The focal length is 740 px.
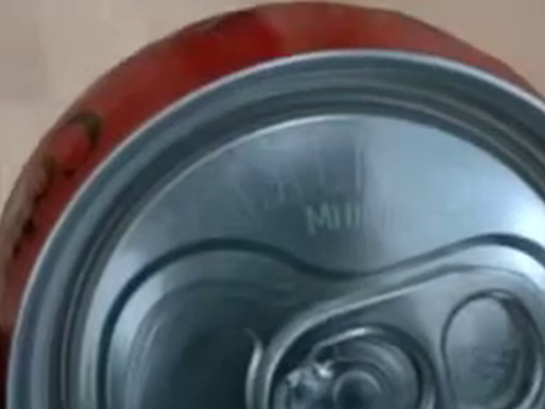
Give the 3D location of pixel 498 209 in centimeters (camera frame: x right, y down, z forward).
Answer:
(2.0, 0.0, 6.8)

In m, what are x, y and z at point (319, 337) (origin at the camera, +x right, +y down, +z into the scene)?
(0.004, 0.011, 0.066)

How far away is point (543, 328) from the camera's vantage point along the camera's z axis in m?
0.070

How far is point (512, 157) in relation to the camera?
68 mm

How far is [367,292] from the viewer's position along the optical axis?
67 mm

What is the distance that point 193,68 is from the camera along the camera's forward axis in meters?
0.067

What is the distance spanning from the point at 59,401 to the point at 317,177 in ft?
0.096

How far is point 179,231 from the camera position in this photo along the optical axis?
0.064m

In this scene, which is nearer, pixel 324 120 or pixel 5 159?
pixel 324 120

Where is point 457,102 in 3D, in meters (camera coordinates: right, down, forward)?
(0.016, -0.009, 0.067)

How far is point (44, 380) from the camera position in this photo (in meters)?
0.063

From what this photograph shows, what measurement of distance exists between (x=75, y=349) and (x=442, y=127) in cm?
3.7

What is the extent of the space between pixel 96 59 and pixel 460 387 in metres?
0.182

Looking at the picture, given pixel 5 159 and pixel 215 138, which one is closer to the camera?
pixel 215 138

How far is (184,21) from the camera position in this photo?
0.753ft

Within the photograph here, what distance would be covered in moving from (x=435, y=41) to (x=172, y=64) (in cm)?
2.5

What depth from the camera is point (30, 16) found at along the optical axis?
0.724ft

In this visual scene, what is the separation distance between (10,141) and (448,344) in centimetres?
18.2

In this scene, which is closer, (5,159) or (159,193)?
(159,193)

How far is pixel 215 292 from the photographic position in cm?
6.5

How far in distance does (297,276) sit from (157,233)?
0.013 m
